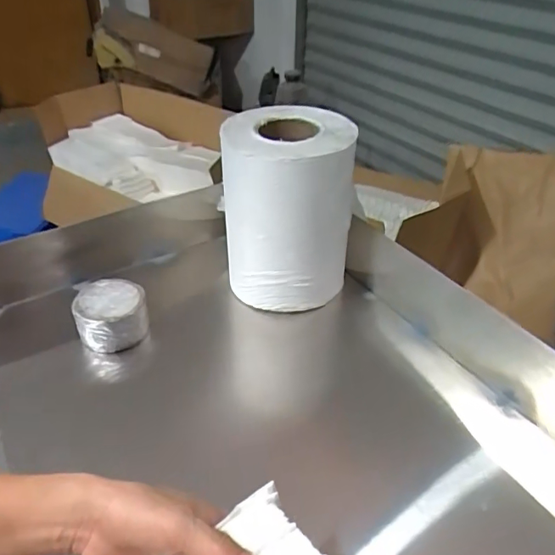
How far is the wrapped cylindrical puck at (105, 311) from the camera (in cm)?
65.3
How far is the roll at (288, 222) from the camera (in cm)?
68.3
